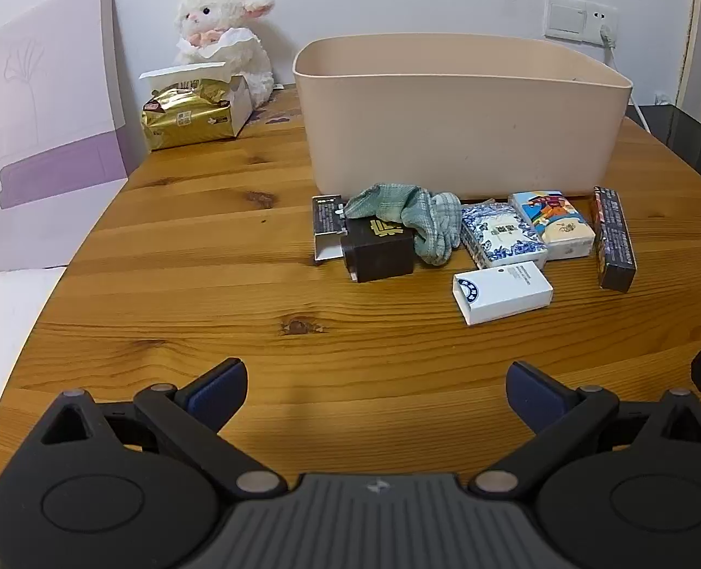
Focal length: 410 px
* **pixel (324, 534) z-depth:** 5.0 centimetres
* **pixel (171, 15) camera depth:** 55.2 centimetres
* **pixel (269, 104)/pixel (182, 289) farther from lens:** Pixel (269, 104)
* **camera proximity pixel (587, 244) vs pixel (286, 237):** Pixel (587, 244)
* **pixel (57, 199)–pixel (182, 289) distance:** 60.2 centimetres
